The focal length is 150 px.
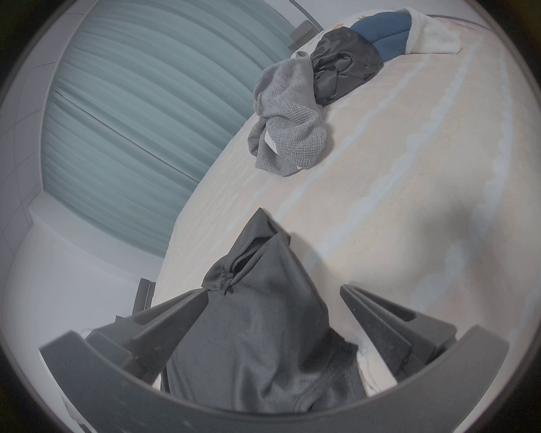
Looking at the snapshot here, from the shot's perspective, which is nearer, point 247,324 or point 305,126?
point 247,324

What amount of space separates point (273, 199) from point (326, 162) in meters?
0.09

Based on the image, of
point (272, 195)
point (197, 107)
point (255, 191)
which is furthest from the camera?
point (197, 107)

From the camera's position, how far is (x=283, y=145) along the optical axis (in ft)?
0.57

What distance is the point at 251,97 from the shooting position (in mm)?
1020

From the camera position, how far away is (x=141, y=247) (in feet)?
6.08

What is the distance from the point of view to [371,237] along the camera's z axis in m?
0.10

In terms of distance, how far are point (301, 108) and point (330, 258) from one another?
17.3cm

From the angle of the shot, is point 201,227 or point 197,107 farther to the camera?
point 197,107

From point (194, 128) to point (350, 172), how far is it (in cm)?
142.4

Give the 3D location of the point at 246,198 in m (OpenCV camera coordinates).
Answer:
(-0.046, -0.036, 0.277)

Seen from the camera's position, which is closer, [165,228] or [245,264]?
[245,264]

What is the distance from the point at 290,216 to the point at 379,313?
0.424ft

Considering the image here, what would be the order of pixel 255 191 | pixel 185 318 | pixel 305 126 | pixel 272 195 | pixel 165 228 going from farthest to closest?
1. pixel 165 228
2. pixel 255 191
3. pixel 272 195
4. pixel 305 126
5. pixel 185 318

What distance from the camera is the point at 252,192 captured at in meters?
0.27

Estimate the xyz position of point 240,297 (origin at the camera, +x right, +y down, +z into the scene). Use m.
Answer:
(-0.033, 0.090, 0.149)

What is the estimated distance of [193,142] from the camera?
116.7 centimetres

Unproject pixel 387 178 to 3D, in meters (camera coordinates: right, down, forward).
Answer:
(0.100, -0.033, 0.101)

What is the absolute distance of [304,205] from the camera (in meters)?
0.16

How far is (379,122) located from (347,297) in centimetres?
18.5

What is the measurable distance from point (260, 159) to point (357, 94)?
0.662 feet

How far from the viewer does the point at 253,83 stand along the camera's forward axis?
94.3cm

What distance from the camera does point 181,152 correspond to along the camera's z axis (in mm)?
1197
